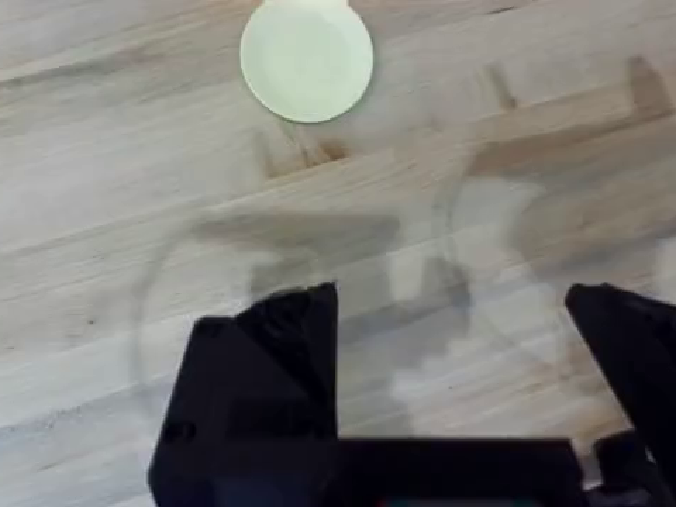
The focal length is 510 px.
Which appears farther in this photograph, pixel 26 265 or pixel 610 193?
pixel 610 193

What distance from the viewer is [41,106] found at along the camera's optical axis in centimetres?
42.9

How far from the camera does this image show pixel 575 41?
478 mm

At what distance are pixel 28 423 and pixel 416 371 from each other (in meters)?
0.333

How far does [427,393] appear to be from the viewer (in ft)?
1.518

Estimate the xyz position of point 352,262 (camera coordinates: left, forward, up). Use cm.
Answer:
(-1.3, 45.6, -0.8)

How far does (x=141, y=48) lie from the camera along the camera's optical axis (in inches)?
17.23

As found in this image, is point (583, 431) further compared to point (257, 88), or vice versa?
point (583, 431)

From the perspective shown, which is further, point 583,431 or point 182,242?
point 583,431

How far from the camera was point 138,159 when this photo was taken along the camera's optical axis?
0.437 m

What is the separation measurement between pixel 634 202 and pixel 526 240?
0.112m

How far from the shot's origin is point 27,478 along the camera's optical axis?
427mm

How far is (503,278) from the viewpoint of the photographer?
47.0 cm

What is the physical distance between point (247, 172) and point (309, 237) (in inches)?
3.06

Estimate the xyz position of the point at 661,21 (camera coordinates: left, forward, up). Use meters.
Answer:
(-0.305, 0.487, 0.219)

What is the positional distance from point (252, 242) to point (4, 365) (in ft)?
0.750

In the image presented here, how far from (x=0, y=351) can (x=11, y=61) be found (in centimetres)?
24.1

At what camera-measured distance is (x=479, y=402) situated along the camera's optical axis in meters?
0.468

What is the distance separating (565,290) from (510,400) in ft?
0.373

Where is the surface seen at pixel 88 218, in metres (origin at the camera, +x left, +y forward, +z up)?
(0.211, 0.433, 0.029)

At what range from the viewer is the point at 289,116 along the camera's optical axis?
1.456 feet
